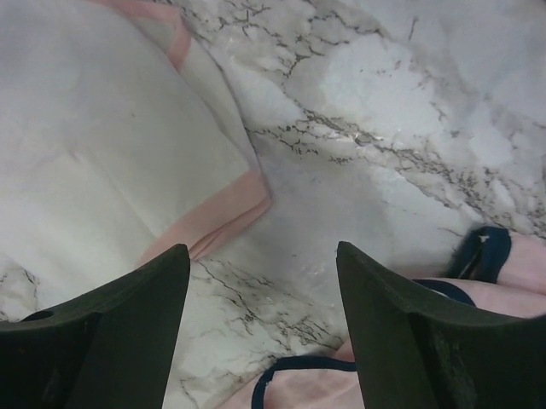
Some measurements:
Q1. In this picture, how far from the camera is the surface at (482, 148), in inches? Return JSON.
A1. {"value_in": 6.8}

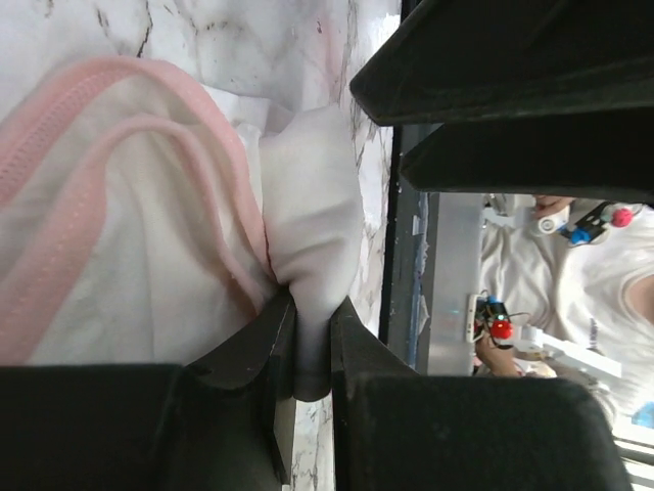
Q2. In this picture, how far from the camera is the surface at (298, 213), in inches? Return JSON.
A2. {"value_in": 4.8}

